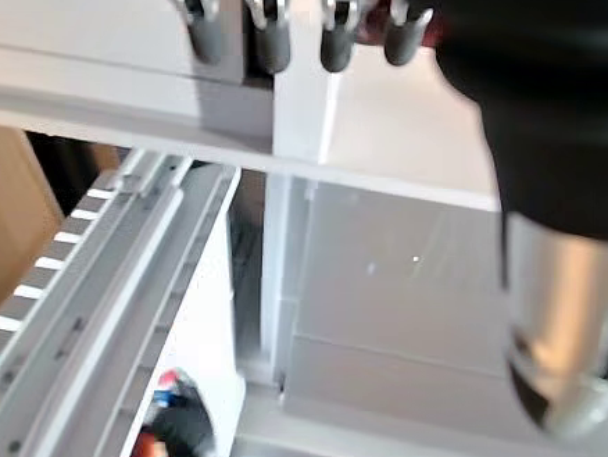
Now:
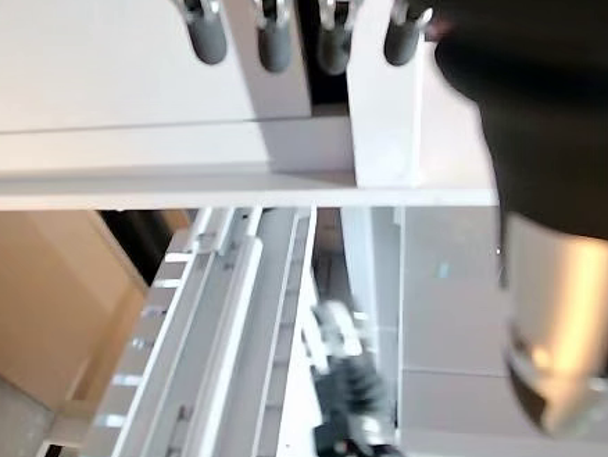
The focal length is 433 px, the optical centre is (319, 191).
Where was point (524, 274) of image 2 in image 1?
on the gripper
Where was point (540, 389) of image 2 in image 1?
on the gripper
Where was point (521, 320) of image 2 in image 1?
on the gripper
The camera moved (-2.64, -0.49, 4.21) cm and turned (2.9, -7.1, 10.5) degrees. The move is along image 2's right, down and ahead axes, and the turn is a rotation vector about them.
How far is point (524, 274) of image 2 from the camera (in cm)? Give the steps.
Match in image 1: it moves with the camera, so can't triangulate
Depth by eye ≈ 7.2 cm
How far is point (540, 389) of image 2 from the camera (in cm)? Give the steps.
Match in image 1: it moves with the camera, so can't triangulate
Depth by eye ≈ 8.4 cm
